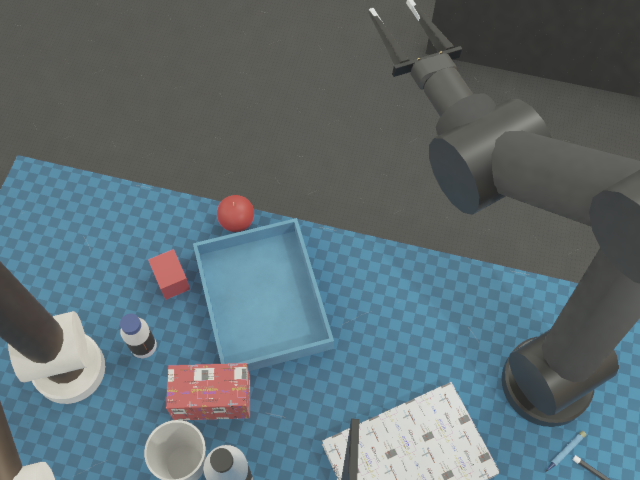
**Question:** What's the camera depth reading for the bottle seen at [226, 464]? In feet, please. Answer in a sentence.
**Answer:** The depth is 3.5 ft.

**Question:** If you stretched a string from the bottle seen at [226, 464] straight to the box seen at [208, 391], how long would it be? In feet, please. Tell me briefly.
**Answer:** Looks like 0.5 ft.

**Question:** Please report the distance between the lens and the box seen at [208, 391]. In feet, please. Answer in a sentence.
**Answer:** It's about 3.9 ft away.

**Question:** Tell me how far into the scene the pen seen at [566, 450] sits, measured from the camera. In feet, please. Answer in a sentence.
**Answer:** The pen seen at [566, 450] sits about 4.0 ft away.

